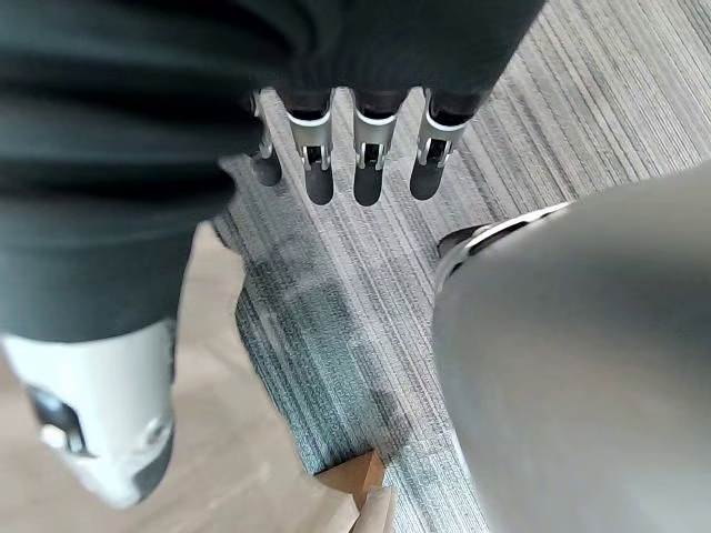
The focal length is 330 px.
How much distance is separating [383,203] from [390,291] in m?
0.147

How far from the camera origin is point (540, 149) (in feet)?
1.680

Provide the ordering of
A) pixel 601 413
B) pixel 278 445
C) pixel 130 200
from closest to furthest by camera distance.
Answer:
pixel 130 200, pixel 601 413, pixel 278 445

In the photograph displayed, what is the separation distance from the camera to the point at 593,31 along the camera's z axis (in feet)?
1.643

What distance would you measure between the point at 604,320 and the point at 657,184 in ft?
0.250

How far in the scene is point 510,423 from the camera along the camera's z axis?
0.117 meters

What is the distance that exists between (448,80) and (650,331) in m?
0.090

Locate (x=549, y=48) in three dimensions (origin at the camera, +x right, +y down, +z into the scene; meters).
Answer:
(0.313, -0.357, 0.512)

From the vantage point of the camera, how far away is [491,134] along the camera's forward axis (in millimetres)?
526

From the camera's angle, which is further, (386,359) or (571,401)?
(386,359)

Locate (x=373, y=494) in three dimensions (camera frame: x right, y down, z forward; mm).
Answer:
(33, 263, 409)

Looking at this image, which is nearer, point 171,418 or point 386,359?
point 171,418

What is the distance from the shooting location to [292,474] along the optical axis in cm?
33.4

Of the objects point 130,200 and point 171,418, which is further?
point 171,418

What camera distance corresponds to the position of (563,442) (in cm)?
10.0

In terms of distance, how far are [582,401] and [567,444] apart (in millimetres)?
14

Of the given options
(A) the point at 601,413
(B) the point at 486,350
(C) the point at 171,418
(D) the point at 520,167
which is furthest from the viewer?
(D) the point at 520,167

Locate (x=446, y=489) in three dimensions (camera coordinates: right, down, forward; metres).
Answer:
(0.159, 0.336, 0.536)

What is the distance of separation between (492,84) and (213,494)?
0.305 m

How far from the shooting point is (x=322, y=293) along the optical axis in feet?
1.895

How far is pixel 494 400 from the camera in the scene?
0.125m

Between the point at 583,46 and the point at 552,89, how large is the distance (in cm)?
7.9

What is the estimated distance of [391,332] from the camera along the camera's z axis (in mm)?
556
